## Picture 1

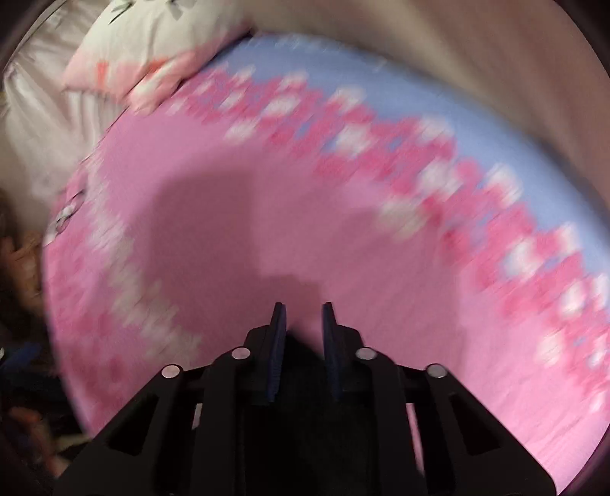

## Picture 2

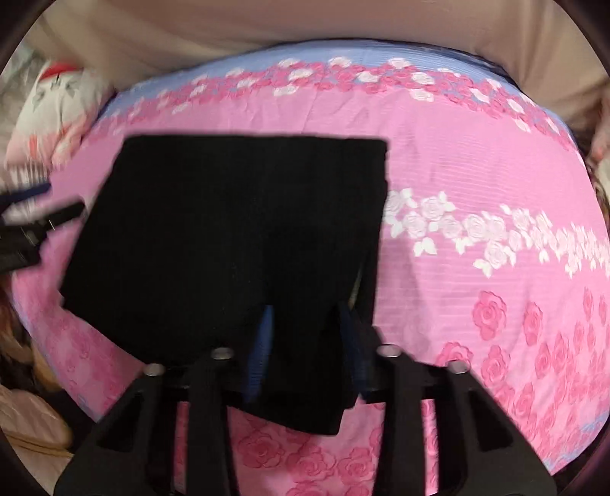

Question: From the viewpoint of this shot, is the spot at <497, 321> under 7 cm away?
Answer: no

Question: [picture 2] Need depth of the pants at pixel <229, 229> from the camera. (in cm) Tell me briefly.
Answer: 16.5 cm or so.

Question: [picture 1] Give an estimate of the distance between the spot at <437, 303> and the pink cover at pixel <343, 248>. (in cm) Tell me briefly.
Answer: approx 8.1 cm

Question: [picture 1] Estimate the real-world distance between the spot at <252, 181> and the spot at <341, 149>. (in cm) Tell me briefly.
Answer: Somewhere around 8.9 cm.

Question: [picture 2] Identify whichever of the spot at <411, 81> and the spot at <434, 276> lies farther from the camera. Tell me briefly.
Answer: I'd go with the spot at <411, 81>.

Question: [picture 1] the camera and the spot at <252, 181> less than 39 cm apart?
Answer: yes

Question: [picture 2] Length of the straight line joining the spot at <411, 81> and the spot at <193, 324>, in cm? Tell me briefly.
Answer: About 38.9 cm, straight-line.

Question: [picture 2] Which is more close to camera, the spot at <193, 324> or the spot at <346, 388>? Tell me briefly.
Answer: The spot at <346, 388> is nearer.

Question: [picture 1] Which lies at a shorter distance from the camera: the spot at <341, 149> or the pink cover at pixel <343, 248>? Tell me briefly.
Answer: The pink cover at pixel <343, 248> is nearer.

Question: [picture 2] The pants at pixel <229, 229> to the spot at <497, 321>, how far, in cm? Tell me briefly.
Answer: About 21.6 cm, straight-line.

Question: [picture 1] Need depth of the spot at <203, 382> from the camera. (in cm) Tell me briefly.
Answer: I'd estimate 6.9 cm.

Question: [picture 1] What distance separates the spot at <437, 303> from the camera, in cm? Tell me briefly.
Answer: It's about 14.4 cm away.

